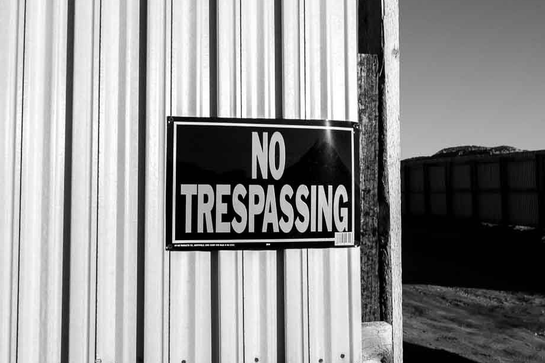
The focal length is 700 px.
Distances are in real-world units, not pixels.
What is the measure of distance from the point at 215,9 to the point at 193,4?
0.07 m

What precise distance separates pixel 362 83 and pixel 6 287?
134 cm

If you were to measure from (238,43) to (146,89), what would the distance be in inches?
13.3

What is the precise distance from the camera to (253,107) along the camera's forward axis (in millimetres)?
2355

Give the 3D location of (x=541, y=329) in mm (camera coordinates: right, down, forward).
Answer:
(3539, 1959, 8866)

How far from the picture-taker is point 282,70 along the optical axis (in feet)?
7.82

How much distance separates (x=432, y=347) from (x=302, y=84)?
6.50 m

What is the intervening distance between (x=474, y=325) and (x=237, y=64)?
7.89 m

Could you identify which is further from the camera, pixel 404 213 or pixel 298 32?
pixel 404 213

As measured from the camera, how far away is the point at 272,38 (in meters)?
2.38

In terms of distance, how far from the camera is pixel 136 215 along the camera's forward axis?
2.28 meters

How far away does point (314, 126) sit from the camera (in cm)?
240

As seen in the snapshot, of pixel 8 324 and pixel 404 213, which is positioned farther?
pixel 404 213

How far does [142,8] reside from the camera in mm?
2322

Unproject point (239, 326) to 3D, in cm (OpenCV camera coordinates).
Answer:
(-10, 47, 233)

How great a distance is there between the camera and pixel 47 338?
223 cm

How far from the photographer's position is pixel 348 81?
245 cm

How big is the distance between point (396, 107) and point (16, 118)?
128 centimetres

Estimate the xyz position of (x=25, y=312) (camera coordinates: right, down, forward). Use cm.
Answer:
(-73, 39, 222)

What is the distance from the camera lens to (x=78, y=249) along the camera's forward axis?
7.34 feet
